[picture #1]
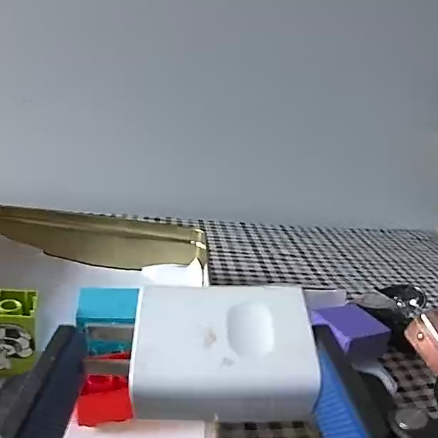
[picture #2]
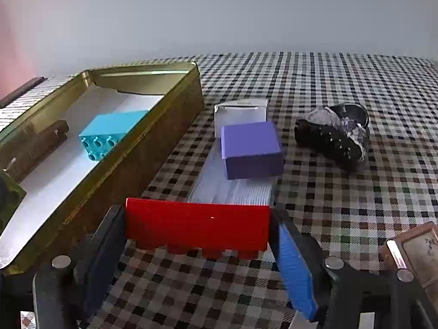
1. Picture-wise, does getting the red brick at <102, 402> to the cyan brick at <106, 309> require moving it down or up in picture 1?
up
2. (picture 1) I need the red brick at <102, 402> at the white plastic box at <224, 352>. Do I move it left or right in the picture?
right
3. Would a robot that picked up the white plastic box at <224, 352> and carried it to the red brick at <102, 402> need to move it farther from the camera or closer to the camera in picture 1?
farther
